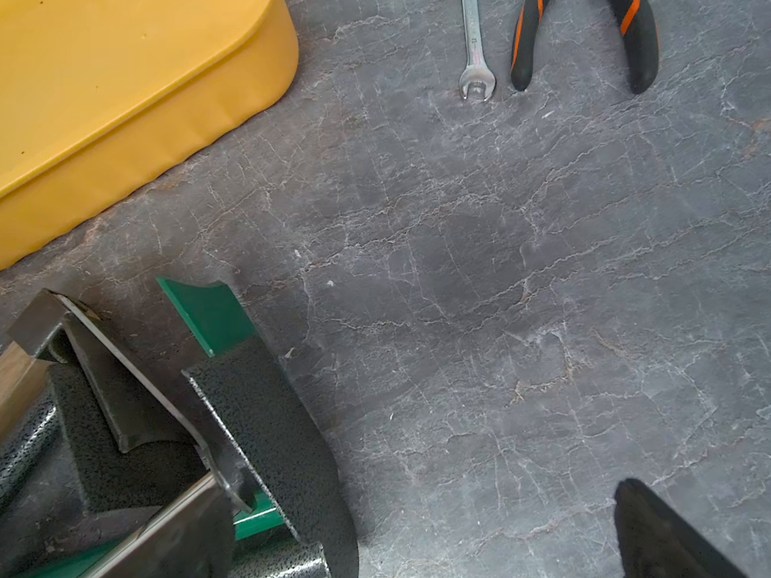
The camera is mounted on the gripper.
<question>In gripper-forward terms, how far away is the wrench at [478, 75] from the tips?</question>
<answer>239 millimetres</answer>
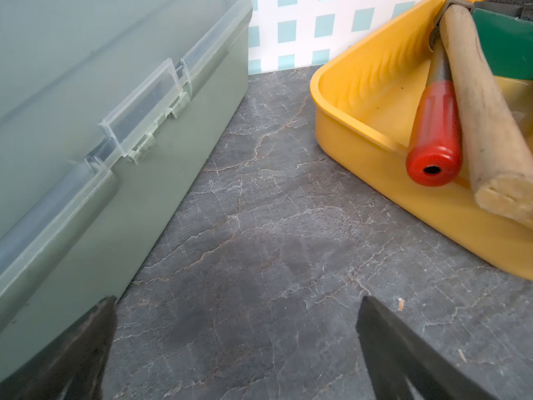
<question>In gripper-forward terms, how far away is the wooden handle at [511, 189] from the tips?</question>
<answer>36 millimetres</answer>
